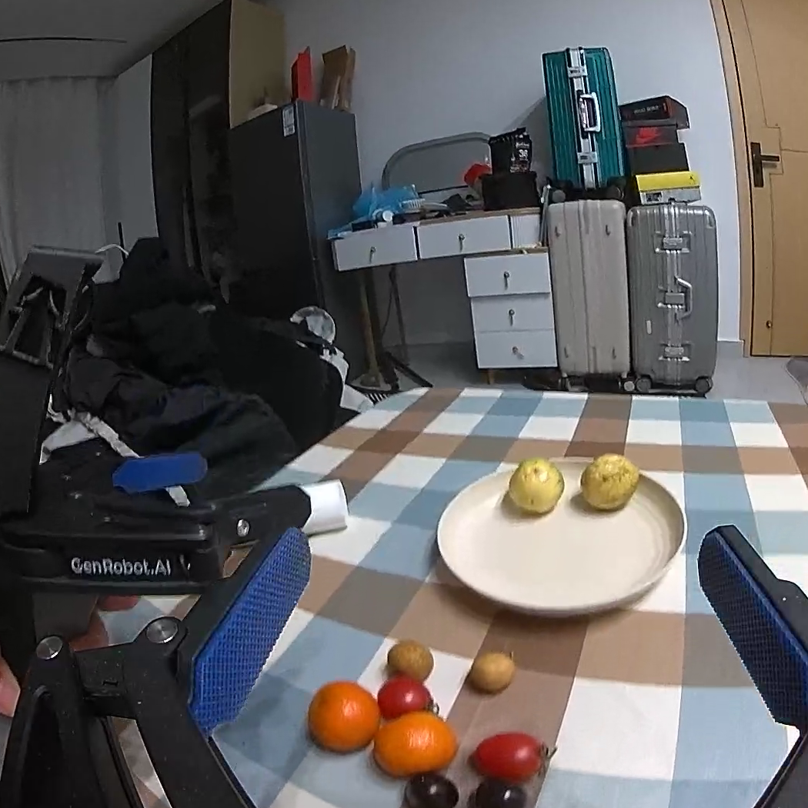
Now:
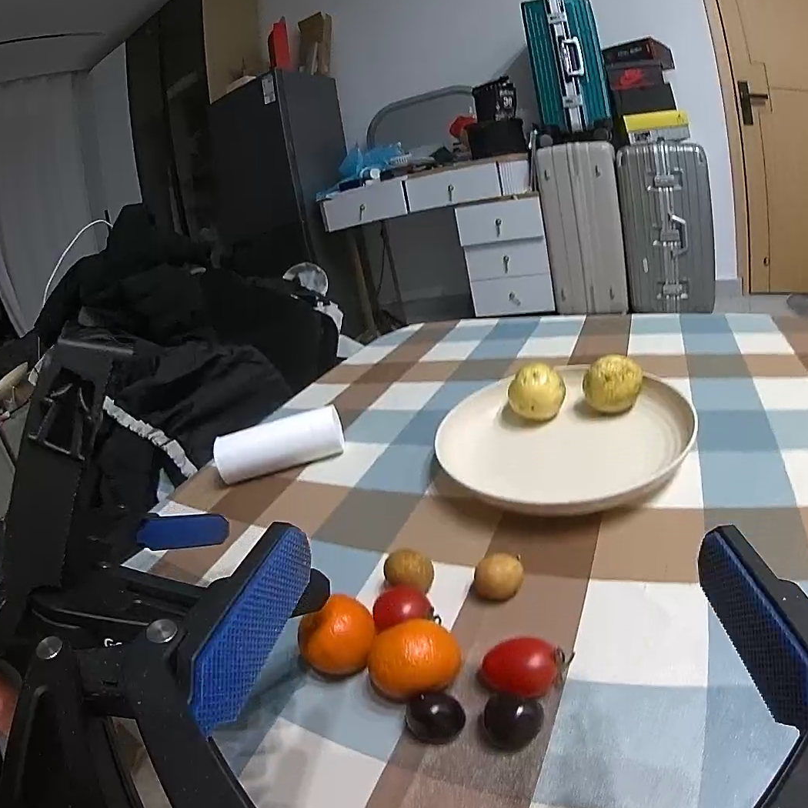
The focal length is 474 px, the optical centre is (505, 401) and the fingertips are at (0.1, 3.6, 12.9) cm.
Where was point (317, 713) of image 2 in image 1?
[324, 781]
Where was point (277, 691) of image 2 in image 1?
[288, 761]
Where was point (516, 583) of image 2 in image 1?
[508, 679]
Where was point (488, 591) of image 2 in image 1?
[482, 684]
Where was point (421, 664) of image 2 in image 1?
[422, 753]
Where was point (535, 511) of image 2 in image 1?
[529, 611]
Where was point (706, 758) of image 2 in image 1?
out of view
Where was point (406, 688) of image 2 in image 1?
[407, 770]
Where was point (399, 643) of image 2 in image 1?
[404, 734]
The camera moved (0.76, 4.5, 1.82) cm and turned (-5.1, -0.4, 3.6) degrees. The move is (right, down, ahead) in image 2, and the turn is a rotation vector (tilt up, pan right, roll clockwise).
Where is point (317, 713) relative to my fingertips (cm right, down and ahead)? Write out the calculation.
In image 1: (324, 781)
Lens distortion: too large to triangulate
Depth by eye ≈ 18.8 cm
Right of the camera ≈ -9.5 cm
Down from the camera ≈ 15.9 cm
Offset = (right, down, depth) - fingertips = (-9.5, 15.9, 18.8) - (0.1, 3.6, 12.9) = (-9.6, 12.3, 5.9) cm
Would closing now pinch that exact spot? no
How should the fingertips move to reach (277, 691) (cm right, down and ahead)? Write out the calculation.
In image 1: (288, 761)
Lens distortion: too large to triangulate
Depth by eye ≈ 19.8 cm
Right of the camera ≈ -12.3 cm
Down from the camera ≈ 15.6 cm
Offset = (right, down, depth) - fingertips = (-12.3, 15.6, 19.8) - (0.1, 3.6, 12.9) = (-12.4, 12.0, 6.9) cm
Would closing now pinch that exact spot? no
